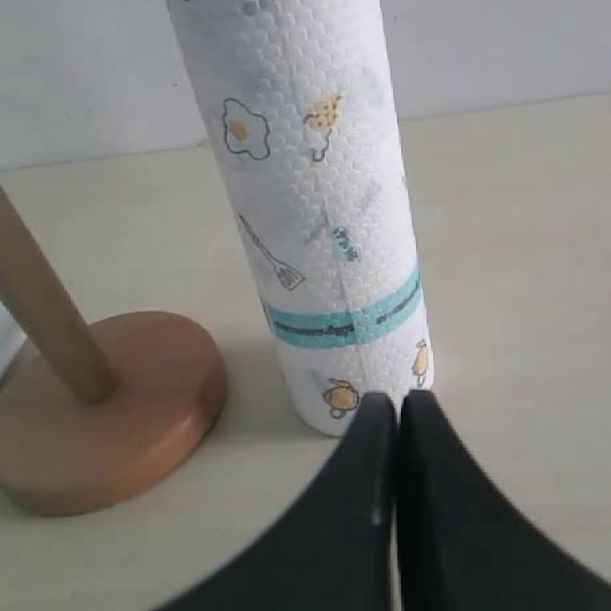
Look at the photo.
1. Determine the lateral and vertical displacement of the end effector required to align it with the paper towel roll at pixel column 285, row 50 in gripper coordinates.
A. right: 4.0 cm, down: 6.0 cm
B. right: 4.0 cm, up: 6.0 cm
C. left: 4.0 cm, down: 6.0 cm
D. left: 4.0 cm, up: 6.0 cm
D
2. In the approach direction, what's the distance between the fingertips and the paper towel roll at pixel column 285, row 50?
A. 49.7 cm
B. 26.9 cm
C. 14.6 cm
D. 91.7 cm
C
